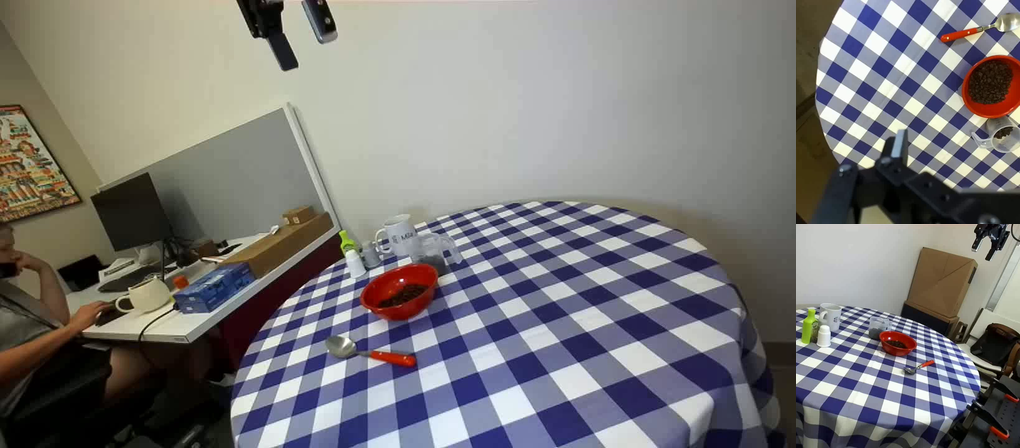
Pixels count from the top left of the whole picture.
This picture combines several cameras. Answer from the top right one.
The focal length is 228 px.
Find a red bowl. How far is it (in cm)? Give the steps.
Pixel: (1018, 84)
Edge pixels: (976, 63), (1014, 110)
Span in pixels = √((1014 - 976)² + (110 - 63)²) = 60 px
Actual span ≈ 16.0 cm
Distance = focal length × actual span / span in pixels = 228 × 16.0 / 60 = 60.8 cm
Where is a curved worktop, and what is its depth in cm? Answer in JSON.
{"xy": [914, 81], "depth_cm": 60.4}
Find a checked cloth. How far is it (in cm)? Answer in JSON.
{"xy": [914, 107], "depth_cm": 63.6}
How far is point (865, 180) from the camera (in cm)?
10.7
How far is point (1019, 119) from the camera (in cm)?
65.9
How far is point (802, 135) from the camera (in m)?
1.382
